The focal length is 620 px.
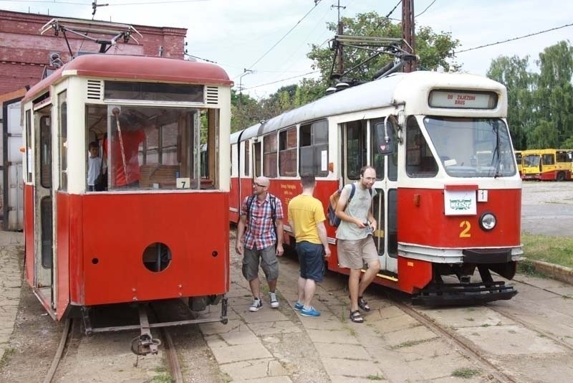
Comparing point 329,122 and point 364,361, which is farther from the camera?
point 329,122

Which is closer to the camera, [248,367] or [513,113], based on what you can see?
[248,367]

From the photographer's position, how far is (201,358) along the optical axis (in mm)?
5961

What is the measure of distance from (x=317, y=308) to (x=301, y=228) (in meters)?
1.27

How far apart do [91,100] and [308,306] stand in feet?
11.7

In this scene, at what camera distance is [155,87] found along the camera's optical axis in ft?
19.6

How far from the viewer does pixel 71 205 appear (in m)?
5.73

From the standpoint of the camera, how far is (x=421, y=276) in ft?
24.0

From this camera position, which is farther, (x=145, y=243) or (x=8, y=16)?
(x=8, y=16)

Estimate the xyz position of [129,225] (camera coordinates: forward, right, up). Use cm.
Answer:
(586, -149, -32)

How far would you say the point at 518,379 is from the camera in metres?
5.20

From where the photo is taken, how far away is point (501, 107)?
25.6 feet

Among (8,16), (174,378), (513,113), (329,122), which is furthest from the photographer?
(513,113)

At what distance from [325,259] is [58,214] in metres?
4.57

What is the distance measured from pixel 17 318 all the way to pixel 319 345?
3.82m

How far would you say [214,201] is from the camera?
243 inches

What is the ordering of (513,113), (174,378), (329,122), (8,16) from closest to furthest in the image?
(174,378), (329,122), (8,16), (513,113)

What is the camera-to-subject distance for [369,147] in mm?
8227

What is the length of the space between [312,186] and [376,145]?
3.78 ft

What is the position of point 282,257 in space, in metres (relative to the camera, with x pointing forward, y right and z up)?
(13.06, -0.08, -1.38)

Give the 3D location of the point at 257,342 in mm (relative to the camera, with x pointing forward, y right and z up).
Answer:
(6371, -299, -1553)

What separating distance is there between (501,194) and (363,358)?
9.19 feet

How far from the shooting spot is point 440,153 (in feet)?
24.2
